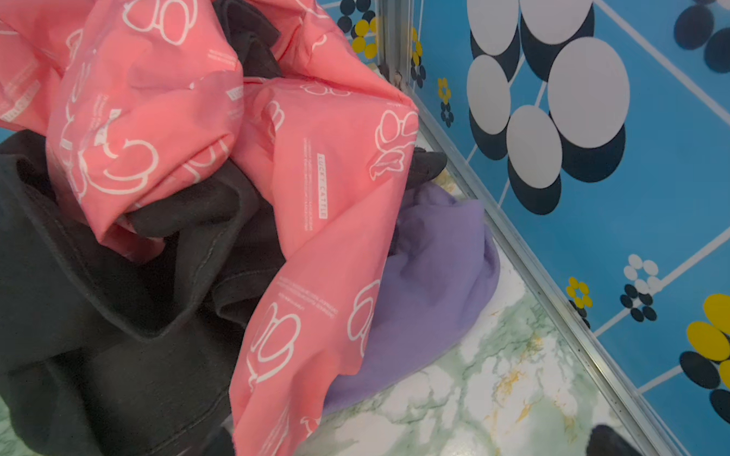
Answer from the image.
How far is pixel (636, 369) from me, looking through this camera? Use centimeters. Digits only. 29.6
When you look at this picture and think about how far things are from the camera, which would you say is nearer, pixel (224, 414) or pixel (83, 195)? pixel (83, 195)
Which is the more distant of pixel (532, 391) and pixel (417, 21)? pixel (417, 21)
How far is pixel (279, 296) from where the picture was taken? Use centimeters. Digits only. 20.3
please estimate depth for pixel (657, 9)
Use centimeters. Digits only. 20.2
